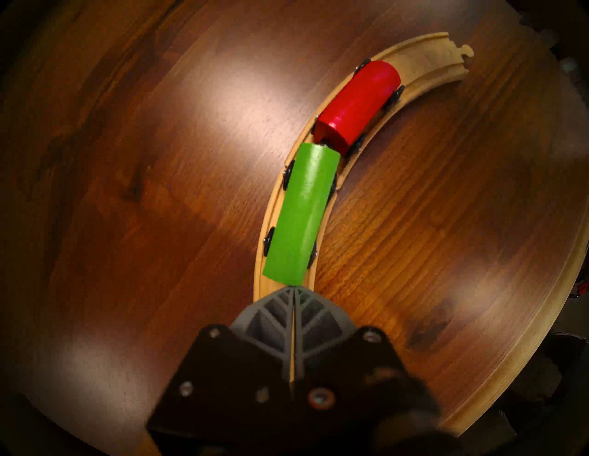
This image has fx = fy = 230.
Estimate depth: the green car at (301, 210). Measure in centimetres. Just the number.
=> 12.0
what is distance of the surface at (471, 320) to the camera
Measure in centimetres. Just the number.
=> 15.9
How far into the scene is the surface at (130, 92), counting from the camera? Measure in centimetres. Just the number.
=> 15.1
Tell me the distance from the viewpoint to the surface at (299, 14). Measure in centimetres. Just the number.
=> 14.6
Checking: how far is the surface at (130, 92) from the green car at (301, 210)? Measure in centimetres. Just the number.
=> 17.0
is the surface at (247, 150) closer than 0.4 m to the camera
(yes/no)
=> yes
